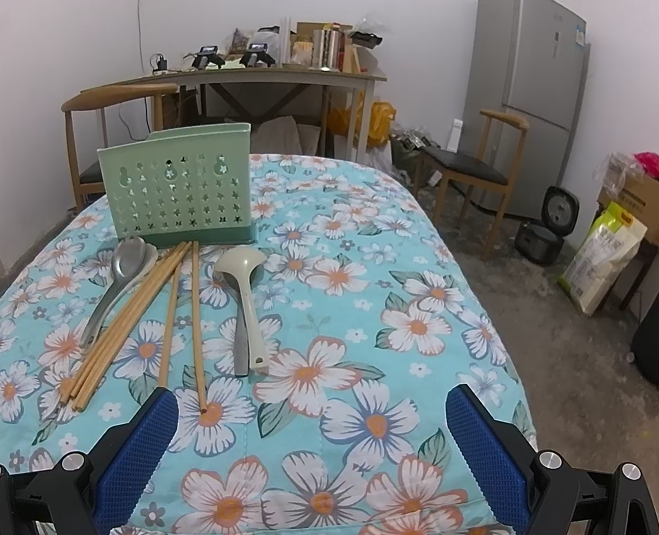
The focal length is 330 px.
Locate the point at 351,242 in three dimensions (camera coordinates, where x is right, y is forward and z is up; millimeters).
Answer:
(27, 414, 31)

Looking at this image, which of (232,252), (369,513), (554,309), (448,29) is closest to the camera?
(369,513)

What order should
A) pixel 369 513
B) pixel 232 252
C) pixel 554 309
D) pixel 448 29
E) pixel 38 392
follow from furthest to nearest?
pixel 448 29, pixel 554 309, pixel 232 252, pixel 38 392, pixel 369 513

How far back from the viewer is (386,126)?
1974 mm

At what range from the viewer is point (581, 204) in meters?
1.76

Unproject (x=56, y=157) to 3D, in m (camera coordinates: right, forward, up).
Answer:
(-1.539, 1.349, 0.683)

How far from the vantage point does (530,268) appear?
60.33 inches

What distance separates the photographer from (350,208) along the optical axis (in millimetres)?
489

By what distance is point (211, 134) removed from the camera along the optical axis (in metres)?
0.32

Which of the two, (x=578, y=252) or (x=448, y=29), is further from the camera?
(x=448, y=29)

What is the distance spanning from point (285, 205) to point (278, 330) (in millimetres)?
253

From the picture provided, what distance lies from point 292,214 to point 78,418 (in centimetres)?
36.7

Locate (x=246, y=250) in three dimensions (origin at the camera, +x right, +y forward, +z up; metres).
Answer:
(-0.088, 0.347, 0.019)

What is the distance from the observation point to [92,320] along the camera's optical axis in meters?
0.25

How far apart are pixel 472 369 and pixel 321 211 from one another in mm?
302

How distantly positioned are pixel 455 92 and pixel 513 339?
194.6 cm

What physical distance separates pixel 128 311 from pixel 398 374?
0.25m

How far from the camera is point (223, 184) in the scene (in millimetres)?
356

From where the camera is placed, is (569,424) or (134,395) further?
(569,424)

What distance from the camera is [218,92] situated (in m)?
1.86

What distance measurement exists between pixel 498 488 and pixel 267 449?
0.16m

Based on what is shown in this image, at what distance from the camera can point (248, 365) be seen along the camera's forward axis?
24.5 cm
